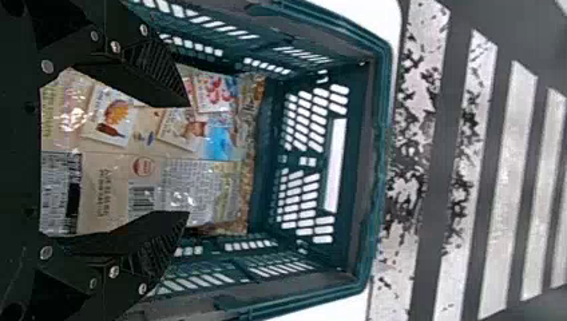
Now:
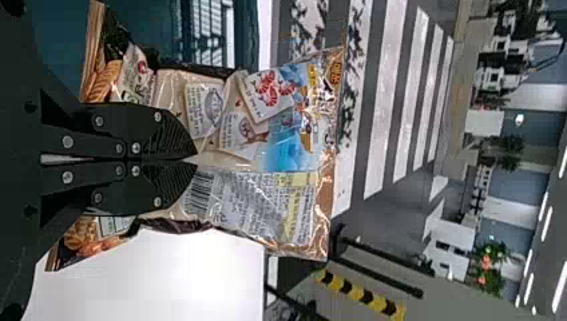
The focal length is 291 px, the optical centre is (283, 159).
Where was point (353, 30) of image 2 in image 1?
[468, 113]
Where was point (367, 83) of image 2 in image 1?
[484, 173]
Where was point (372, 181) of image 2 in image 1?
[491, 296]
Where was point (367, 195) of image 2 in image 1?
[484, 314]
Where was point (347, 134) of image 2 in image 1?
[457, 232]
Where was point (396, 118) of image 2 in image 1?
[524, 215]
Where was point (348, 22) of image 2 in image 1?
[462, 104]
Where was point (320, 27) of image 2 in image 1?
[429, 110]
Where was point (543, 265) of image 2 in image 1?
out of view
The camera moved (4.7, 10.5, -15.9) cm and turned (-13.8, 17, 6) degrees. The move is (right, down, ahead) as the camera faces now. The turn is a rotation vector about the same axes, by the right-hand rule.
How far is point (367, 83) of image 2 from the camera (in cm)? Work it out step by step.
In image 1: (484, 173)
Lens distortion: small
Corrected for the turn = (484, 173) rotated by (13.8, -17, -6) degrees = (375, 90)
Parallax in x = 375 - 367 = 8 px, too small to triangulate
Depth ≈ 278.6 cm
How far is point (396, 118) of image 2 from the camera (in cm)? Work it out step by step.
In image 1: (524, 215)
Lens distortion: small
Corrected for the turn = (524, 215) rotated by (13.8, -17, -6) degrees = (404, 123)
Parallax in x = 404 - 396 = 8 px, too small to triangulate
Depth ≈ 361.5 cm
